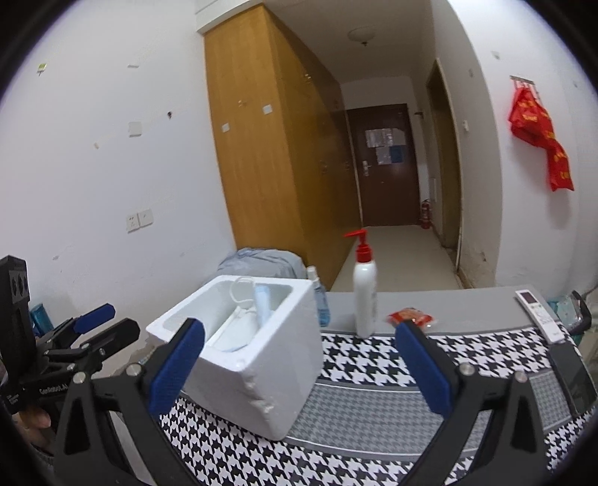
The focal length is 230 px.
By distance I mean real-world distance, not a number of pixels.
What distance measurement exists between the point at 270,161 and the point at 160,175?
28.04 inches

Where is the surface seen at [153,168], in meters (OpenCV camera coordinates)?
(-0.843, -0.499, 1.065)

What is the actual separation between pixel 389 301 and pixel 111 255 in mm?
1203

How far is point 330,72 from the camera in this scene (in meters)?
2.585

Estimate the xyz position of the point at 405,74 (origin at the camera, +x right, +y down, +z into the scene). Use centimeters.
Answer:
(170.0, -288.0, 252.7)

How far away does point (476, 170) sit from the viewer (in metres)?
1.174

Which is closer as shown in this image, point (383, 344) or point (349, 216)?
point (383, 344)

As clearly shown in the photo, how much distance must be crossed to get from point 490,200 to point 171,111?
2104 mm

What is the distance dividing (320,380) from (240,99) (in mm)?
1678

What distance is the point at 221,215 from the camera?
162.6cm

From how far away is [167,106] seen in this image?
1.060m

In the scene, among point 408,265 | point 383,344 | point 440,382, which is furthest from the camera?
point 408,265

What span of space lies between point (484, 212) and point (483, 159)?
362mm

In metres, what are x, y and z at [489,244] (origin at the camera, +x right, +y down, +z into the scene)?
(1.225, -0.066, 1.099)

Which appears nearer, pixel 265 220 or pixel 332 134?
pixel 265 220

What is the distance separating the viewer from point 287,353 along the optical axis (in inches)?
9.52

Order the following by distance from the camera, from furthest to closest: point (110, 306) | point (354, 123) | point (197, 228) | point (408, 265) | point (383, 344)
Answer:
point (354, 123), point (408, 265), point (197, 228), point (383, 344), point (110, 306)

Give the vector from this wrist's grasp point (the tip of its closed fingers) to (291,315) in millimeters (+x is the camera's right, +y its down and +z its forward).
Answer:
(-10, 32, 124)

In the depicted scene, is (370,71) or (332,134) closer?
(332,134)

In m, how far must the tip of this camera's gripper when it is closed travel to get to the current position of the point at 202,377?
0.171

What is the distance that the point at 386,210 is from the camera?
3619 millimetres

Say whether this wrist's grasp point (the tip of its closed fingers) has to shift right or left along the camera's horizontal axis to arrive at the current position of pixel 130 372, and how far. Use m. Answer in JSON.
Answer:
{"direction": "left", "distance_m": 0.063}

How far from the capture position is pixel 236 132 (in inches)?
55.68

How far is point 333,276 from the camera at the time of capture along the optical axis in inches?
86.40

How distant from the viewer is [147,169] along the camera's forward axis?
1.020 m

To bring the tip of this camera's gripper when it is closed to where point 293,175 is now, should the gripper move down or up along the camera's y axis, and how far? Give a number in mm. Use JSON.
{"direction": "up", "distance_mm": 543}

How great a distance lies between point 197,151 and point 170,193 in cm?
38.4
